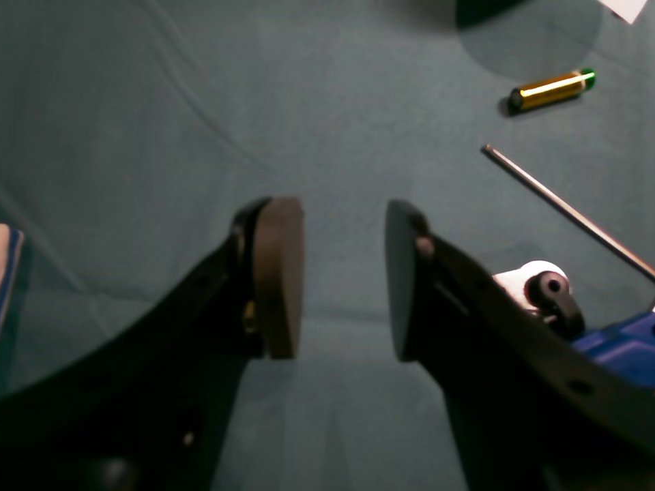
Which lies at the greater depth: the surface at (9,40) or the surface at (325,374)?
The surface at (9,40).
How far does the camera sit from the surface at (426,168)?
9.0 in.
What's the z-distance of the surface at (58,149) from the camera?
9.3 in.
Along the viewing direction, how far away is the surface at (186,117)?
9.3 in.
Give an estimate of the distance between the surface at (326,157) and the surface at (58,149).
6.5 in.
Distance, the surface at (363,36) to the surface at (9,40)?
9.1 in.
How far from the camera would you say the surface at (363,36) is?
9.6 in.
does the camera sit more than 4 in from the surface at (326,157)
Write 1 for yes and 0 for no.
1
